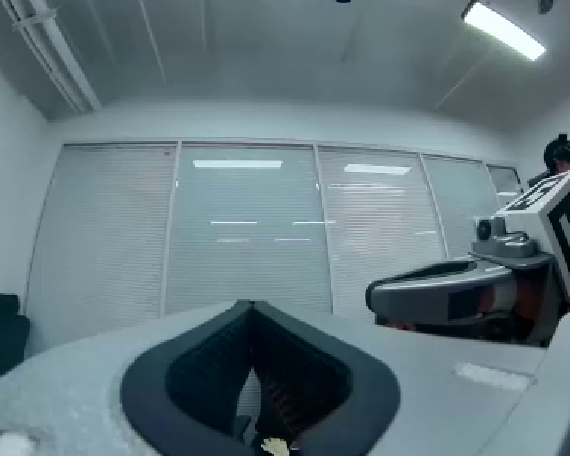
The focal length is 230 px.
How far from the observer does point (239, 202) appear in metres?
1.611

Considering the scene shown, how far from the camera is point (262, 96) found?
1874 millimetres

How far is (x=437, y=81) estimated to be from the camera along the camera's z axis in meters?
2.371

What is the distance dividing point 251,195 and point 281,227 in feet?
1.055

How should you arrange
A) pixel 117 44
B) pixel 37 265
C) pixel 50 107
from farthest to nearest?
pixel 117 44 > pixel 50 107 > pixel 37 265

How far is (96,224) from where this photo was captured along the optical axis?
1.336 metres

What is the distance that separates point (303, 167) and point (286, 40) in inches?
54.61

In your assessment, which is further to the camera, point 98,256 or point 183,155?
point 183,155

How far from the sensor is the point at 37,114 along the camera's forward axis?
1169mm

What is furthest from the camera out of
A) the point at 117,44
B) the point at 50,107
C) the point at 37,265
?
the point at 117,44

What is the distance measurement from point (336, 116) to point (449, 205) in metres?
1.399

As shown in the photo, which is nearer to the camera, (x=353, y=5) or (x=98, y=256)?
(x=98, y=256)

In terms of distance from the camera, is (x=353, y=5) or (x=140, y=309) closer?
(x=140, y=309)

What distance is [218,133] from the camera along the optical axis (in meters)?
1.696

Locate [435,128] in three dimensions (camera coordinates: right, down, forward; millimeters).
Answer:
(1759, -1066, 2294)

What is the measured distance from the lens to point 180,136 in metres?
1.618

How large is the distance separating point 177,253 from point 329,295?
3.528ft

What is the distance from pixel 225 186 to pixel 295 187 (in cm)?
53.0

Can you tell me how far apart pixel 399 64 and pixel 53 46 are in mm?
3363

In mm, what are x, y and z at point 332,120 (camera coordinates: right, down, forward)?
(457, -969, 1968)

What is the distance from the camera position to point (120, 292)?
129.4cm

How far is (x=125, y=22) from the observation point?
50.87 inches

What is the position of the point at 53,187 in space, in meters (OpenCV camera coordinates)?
(-1.863, -0.266, 1.281)
